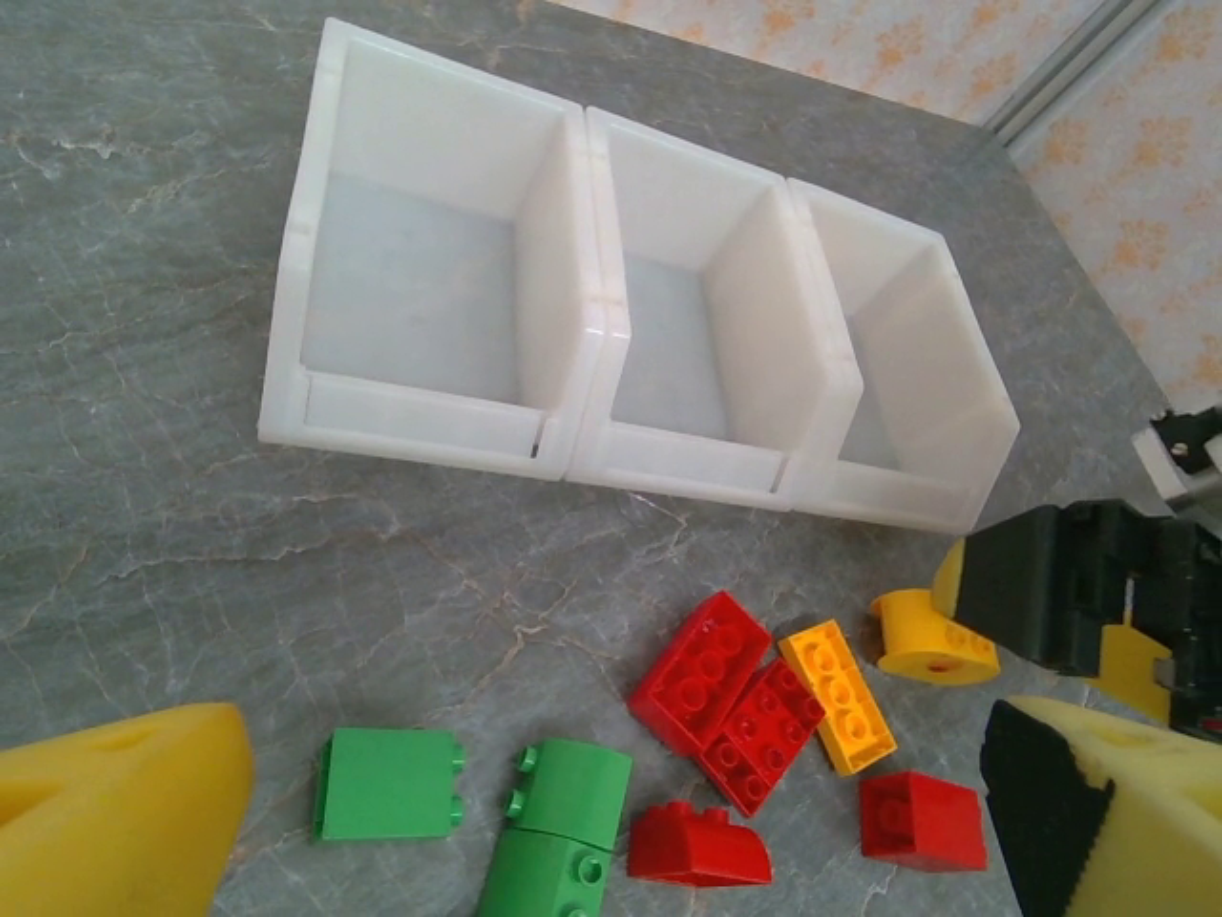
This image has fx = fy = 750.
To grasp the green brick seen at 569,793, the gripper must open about 3.8 cm.
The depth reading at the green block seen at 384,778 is 23.2 cm.
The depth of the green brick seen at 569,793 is 25.8 cm.
